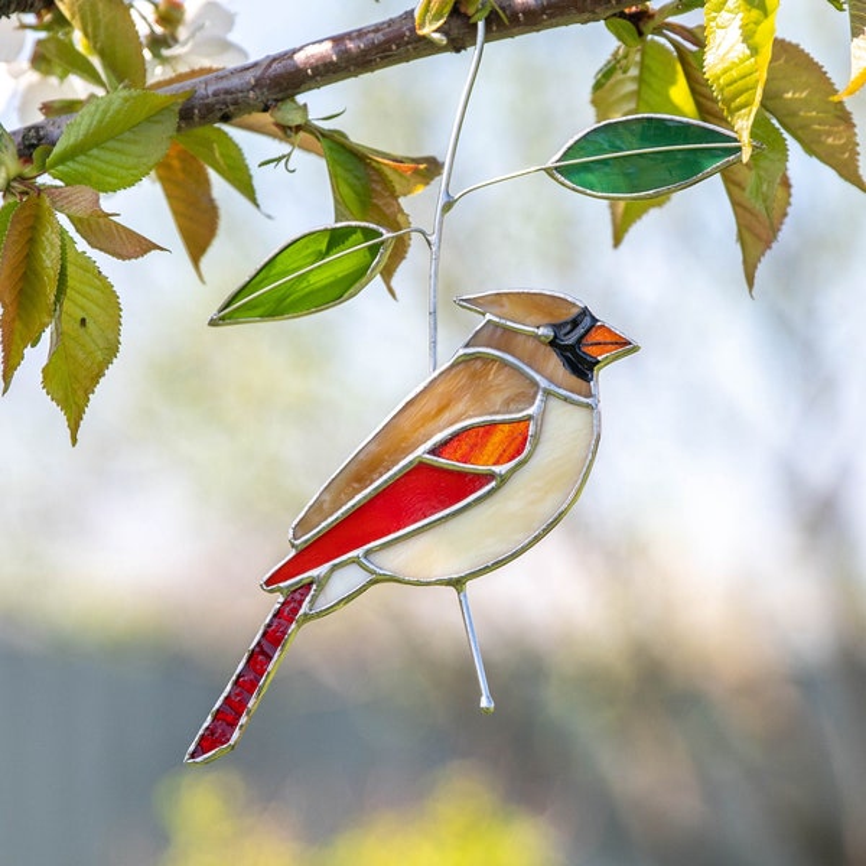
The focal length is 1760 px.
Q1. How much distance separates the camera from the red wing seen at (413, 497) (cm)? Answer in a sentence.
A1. Seen from the camera, the red wing seen at (413, 497) lies at a depth of 54.1 centimeters.

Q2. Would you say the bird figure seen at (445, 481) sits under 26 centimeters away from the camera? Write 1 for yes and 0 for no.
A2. 0

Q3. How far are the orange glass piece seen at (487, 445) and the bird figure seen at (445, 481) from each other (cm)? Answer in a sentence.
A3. From the orange glass piece seen at (487, 445) to the bird figure seen at (445, 481) it is 1.7 centimeters.

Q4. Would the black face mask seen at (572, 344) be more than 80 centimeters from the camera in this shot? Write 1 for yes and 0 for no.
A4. 0

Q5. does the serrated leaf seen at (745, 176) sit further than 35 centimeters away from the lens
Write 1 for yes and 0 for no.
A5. 1

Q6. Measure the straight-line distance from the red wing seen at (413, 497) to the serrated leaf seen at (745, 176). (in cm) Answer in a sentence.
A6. Going straight from the red wing seen at (413, 497) to the serrated leaf seen at (745, 176) covers 18.0 centimeters.

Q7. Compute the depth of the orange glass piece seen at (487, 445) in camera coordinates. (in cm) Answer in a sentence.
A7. The camera depth at the orange glass piece seen at (487, 445) is 54.6 centimeters.

